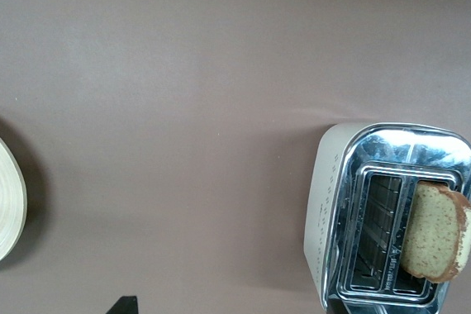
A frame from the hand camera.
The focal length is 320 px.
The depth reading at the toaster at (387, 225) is 0.375 m.
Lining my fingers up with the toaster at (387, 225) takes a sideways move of 0.166 m to the right.
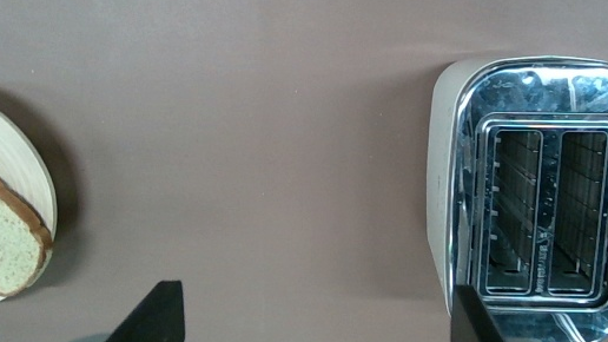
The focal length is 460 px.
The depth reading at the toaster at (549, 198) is 0.365 m.
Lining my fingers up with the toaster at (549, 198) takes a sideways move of 0.172 m to the right.
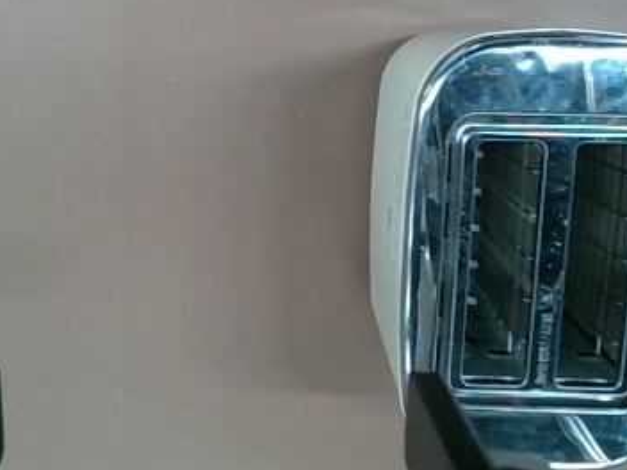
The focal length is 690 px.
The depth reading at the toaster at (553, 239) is 0.364 m.
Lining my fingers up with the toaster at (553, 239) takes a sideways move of 0.170 m to the right.
